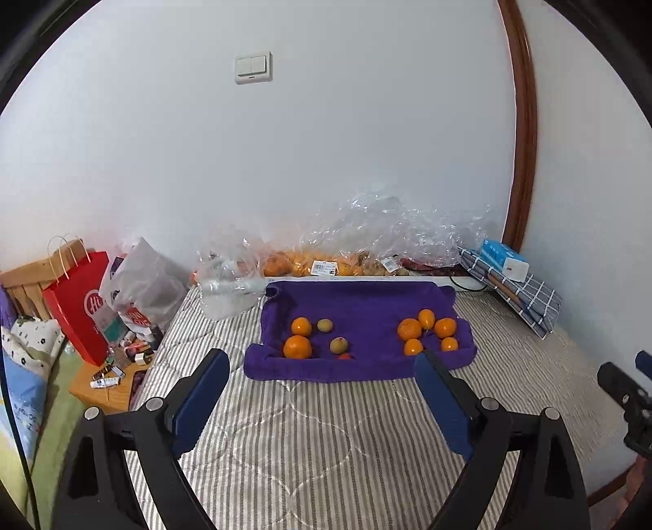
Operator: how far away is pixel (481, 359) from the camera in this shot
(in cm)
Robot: 35.8
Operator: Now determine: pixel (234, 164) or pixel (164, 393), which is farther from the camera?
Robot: pixel (234, 164)
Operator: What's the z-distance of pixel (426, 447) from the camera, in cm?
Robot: 24.1
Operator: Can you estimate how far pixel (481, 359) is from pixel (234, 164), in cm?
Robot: 66.7
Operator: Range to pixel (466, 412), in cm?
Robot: 6.6
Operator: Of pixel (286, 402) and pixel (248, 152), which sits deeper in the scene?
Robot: pixel (248, 152)
